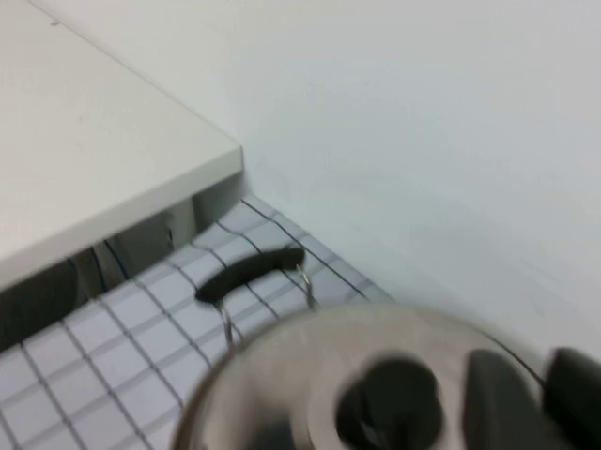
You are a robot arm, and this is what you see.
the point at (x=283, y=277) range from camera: 60.5 cm
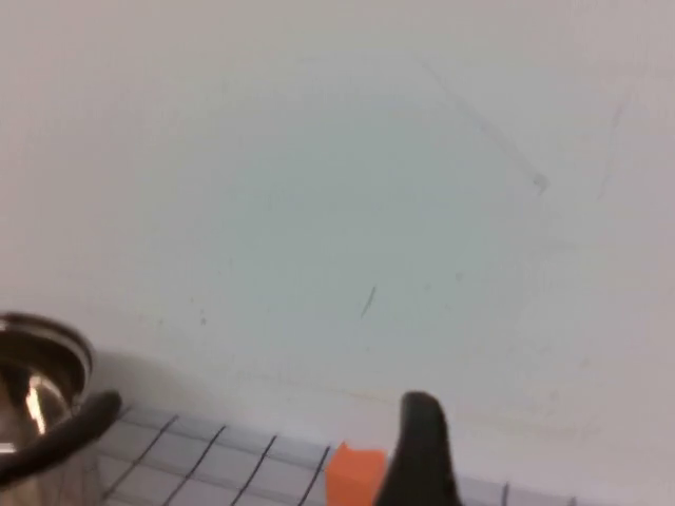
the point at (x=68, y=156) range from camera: 53.0 cm
